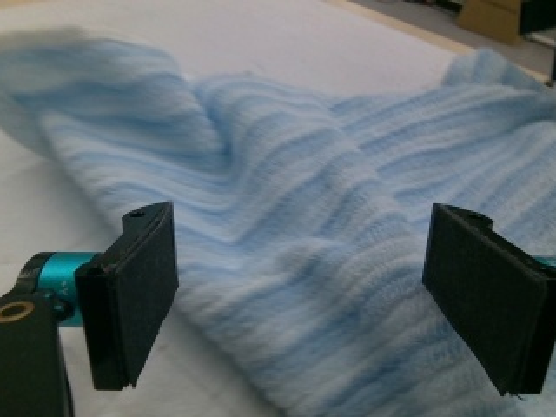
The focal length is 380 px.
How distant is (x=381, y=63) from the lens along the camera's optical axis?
33.3cm

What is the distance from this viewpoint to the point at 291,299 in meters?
0.108

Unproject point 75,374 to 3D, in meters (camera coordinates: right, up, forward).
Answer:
(-0.052, -0.043, 0.095)

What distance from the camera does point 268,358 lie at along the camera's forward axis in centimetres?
9.7

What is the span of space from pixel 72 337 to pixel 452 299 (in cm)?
10.4

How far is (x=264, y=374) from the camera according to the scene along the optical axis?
0.097 metres

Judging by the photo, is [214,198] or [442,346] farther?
[214,198]

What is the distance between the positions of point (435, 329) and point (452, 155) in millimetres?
131

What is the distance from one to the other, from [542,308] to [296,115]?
134 millimetres

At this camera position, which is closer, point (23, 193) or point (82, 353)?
point (82, 353)

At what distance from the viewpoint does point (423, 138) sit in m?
0.207

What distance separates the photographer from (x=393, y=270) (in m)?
0.110

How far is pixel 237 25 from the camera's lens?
1.108 ft

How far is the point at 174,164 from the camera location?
0.169 metres

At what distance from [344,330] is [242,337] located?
27 millimetres

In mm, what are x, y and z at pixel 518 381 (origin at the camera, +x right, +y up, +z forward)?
(44, -32, 71)

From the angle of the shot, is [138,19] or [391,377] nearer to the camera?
[391,377]
